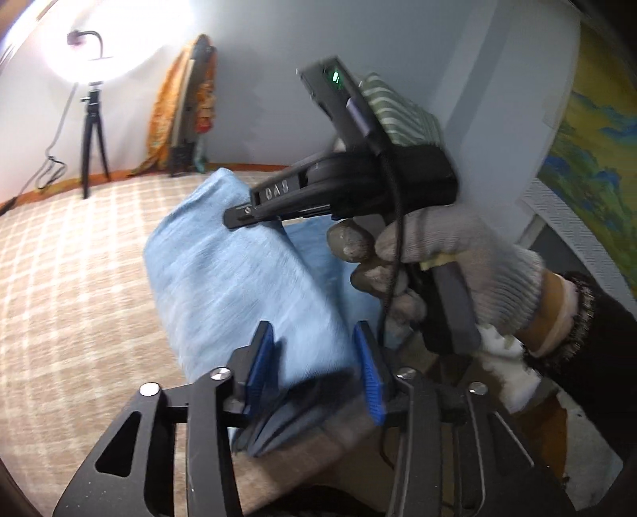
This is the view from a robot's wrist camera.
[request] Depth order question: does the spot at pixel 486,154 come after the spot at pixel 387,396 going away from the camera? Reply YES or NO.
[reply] YES
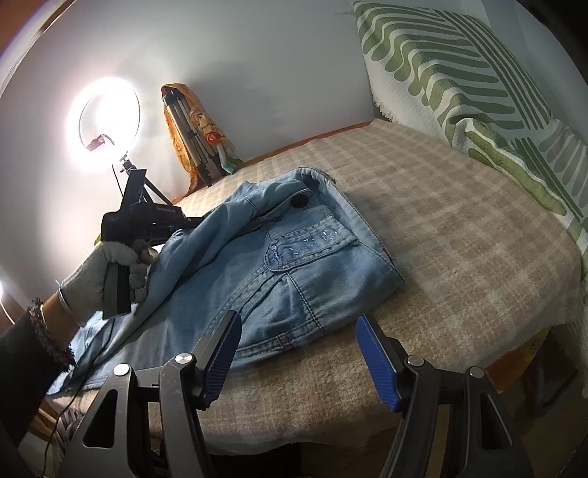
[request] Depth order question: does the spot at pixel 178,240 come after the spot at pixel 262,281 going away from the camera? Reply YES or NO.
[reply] YES
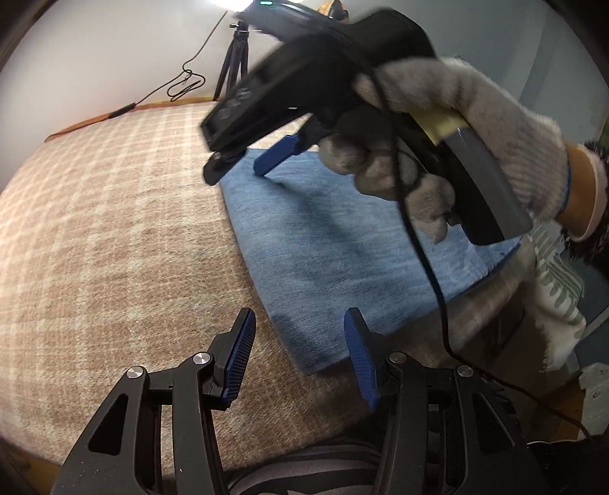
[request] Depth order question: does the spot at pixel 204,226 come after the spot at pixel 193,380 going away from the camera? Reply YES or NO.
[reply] YES
